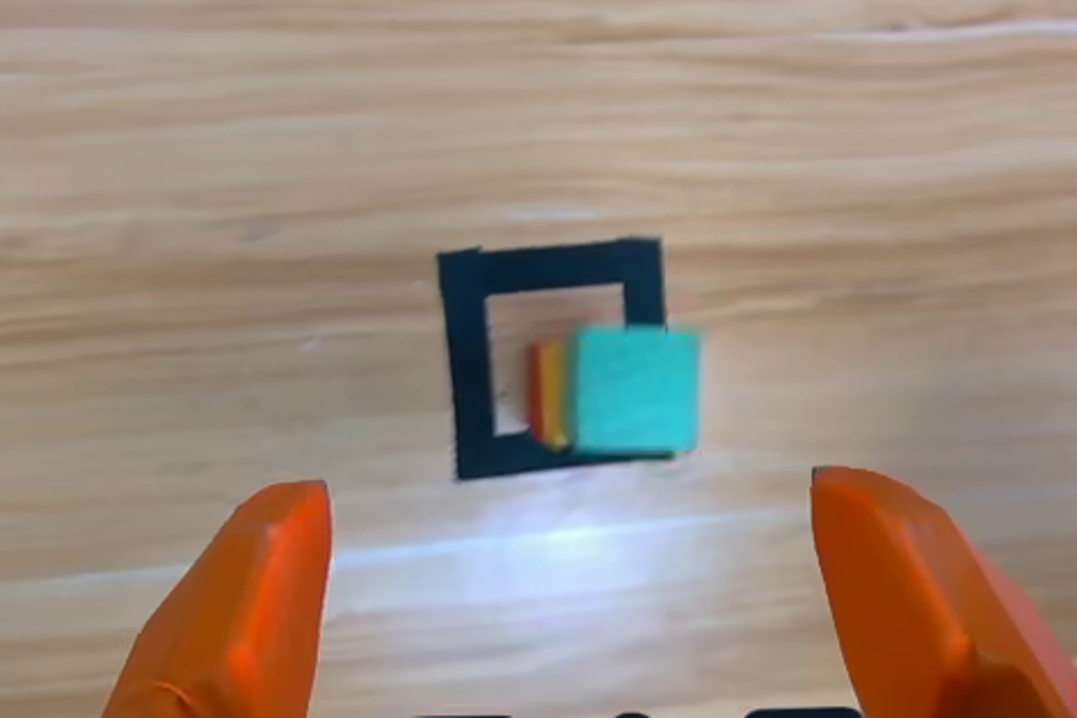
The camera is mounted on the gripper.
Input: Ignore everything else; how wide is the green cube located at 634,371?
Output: 0.043 meters
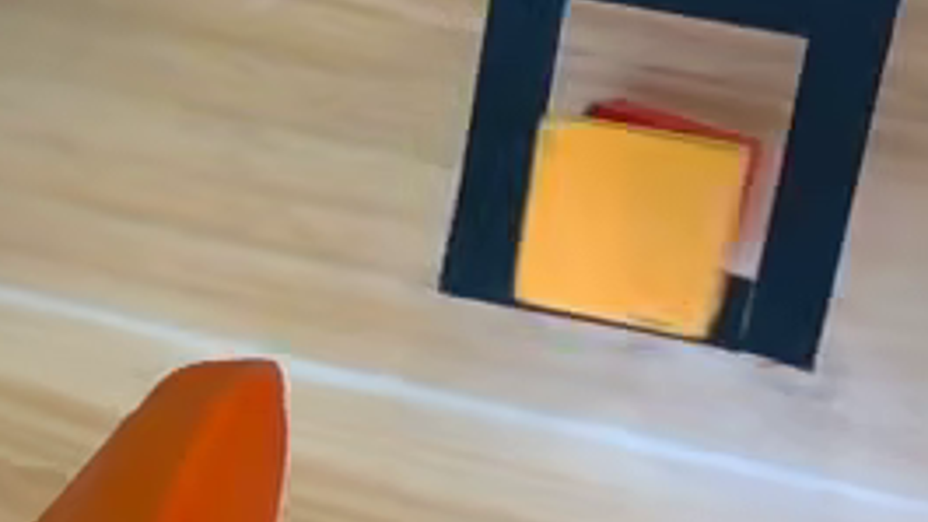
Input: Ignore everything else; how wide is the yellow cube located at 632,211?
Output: 0.041 meters
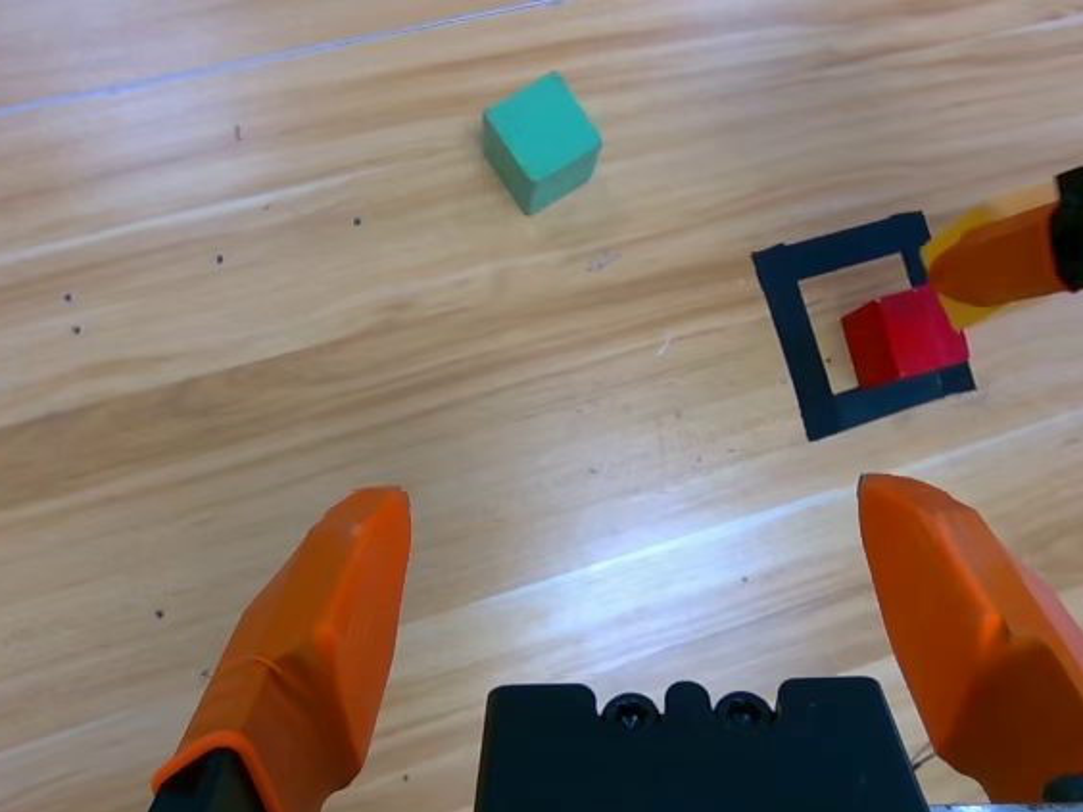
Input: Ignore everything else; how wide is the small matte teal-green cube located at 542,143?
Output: 0.050 meters
